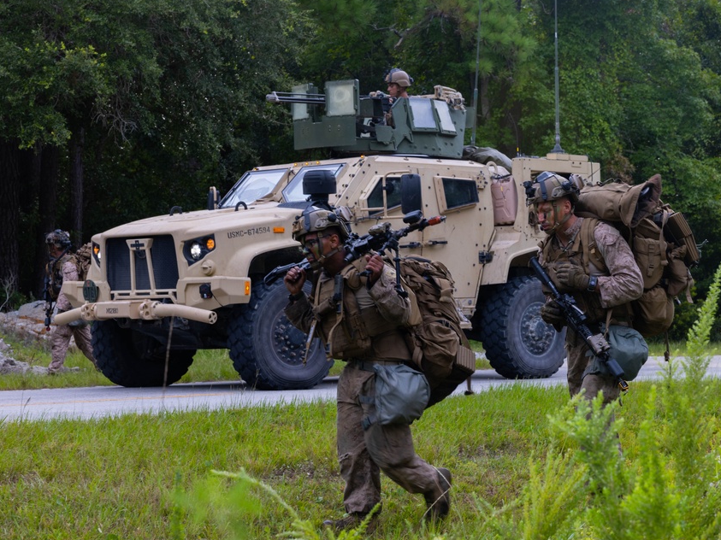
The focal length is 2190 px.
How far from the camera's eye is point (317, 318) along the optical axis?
399 inches

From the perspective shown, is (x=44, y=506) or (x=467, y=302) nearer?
(x=44, y=506)

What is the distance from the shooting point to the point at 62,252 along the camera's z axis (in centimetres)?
2484

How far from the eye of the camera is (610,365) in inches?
441

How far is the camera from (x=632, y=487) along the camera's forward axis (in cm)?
378

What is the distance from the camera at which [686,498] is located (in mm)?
3906

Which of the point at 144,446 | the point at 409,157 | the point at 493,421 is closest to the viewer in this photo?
the point at 144,446

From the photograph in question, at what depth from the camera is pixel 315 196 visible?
19.0 m

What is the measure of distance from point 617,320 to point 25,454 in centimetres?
340

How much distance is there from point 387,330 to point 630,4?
37.2 meters

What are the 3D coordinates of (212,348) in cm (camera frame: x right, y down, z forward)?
(-142, 75, 2104)

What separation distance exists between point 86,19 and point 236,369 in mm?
13192

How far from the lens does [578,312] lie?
38.1 ft

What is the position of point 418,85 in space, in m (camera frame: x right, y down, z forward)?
(1.25, -3.97, 47.16)

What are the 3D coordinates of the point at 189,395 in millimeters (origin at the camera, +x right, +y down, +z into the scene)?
(-1554, 1138, 19910)

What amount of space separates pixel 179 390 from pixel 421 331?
37.1 feet

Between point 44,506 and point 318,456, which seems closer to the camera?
point 44,506

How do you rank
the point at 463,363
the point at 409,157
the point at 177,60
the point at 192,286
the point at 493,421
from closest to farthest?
1. the point at 463,363
2. the point at 493,421
3. the point at 192,286
4. the point at 409,157
5. the point at 177,60

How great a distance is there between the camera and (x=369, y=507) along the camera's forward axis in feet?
32.7

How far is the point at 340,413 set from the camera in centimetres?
1009

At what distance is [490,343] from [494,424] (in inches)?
312

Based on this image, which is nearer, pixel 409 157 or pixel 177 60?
pixel 409 157

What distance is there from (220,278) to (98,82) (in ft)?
43.5
